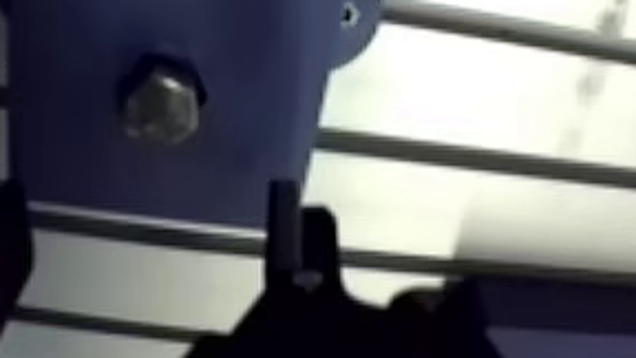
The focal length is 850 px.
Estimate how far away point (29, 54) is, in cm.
18.6
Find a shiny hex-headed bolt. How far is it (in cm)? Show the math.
Location: (162, 98)
Edges: (122, 101), (204, 101)
Size in the image = 204 − 122 = 82 px
Actual size ≈ 1.8 cm
Depth = focal length × actual size ÷ size in the image = 850 × 1.8 ÷ 82 = 18.7 cm
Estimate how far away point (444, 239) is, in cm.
31.0
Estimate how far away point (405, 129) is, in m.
0.283
